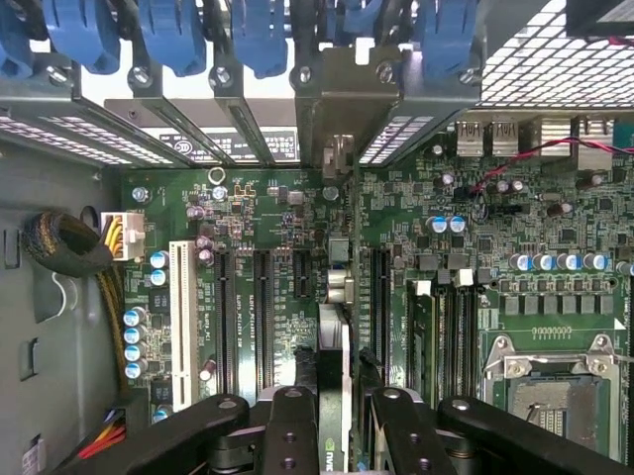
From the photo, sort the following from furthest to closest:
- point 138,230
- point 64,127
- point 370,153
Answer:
1. point 138,230
2. point 370,153
3. point 64,127

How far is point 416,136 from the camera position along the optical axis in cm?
13.8

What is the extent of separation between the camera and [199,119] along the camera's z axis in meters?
0.12

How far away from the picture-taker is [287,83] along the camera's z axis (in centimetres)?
9.9

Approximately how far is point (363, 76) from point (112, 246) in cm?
13.6

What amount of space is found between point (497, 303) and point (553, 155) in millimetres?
80

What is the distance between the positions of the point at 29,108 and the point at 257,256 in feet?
0.40

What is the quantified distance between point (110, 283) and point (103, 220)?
35mm

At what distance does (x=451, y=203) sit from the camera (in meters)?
0.21

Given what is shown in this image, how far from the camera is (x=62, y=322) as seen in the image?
0.548 feet

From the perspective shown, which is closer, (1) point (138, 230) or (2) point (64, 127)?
(2) point (64, 127)

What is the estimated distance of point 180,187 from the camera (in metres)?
0.21

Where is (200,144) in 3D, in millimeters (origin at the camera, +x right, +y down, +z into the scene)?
(-47, -39, 157)

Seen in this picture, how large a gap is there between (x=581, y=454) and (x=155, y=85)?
0.411ft

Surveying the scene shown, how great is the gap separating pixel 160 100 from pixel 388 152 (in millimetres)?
99

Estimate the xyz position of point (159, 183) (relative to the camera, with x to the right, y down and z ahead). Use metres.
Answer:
(-0.082, -0.031, 0.205)

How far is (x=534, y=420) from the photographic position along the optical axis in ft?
0.69

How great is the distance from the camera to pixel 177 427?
0.282ft

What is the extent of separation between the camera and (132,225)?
190 mm

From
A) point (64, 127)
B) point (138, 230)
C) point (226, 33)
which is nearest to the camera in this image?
point (226, 33)

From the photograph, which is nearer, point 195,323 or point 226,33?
point 226,33

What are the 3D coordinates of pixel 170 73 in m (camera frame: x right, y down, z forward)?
(-0.036, -0.042, 0.096)

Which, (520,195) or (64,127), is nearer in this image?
(64,127)
